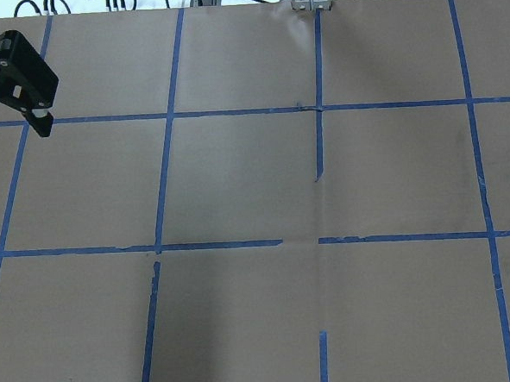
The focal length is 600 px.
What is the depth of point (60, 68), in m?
1.044
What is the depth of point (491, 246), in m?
0.865
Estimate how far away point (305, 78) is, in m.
1.007
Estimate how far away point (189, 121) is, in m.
0.986
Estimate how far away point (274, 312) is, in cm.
84.1
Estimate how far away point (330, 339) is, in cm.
82.2
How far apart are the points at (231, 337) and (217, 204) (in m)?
0.210
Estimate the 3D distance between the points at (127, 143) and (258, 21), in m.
0.322
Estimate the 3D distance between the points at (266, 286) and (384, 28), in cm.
51.0
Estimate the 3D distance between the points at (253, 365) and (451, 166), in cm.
42.2
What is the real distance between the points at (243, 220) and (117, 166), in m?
0.228
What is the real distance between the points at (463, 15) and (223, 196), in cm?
52.8
